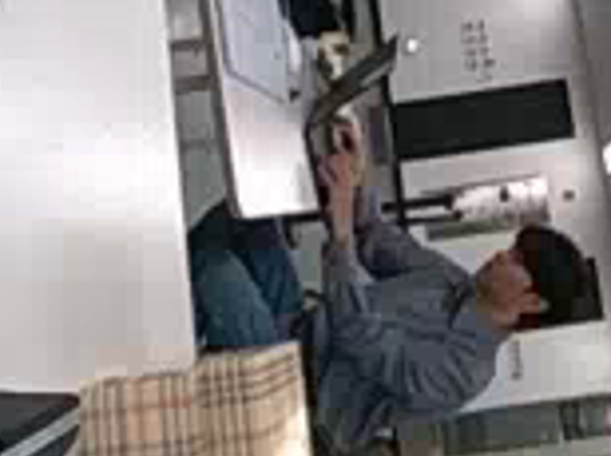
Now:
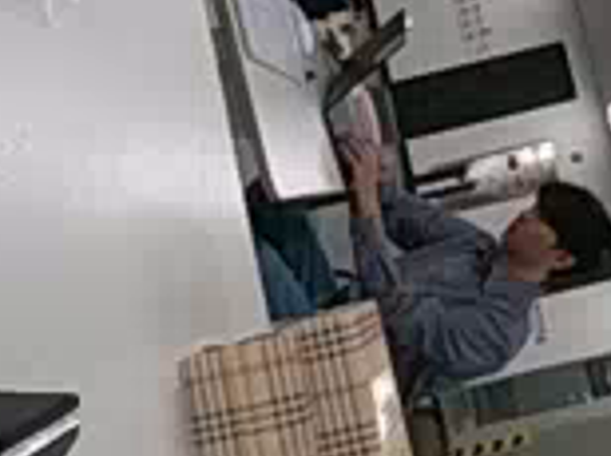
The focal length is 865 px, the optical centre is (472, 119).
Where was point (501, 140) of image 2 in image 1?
[495, 171]
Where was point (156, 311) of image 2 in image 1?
[56, 338]
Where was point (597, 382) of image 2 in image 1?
[569, 424]
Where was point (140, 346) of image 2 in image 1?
[31, 375]
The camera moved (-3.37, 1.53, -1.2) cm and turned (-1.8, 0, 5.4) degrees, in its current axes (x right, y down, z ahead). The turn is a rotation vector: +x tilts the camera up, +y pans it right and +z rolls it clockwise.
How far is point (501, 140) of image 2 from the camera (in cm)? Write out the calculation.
Same point in image 1: (495, 171)
Lens distortion: small
With the camera's turn undone = (495, 171) rotated by (1.8, 0, -5.4) degrees = (498, 141)
Parallax in x = 498 - 501 = -3 px, too small to triangulate
Depth ≈ 862.4 cm
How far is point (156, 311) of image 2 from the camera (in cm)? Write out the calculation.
Same point in image 1: (56, 338)
Lens distortion: small
With the camera's turn undone = (56, 338) rotated by (1.8, 0, -5.4) degrees = (80, 347)
Parallax in x = 80 - 156 = -76 px
Pixels from centre = 80 - 472 = -392 px
Depth = (focal length · move right - pixels from centre · move ahead) / parallax = (865 · (-3.37) - (-392) · (-1.2)) / (-76) = (-2915.05 - 470.4) / (-76) = -3385.45 / (-76) = 44.5 cm
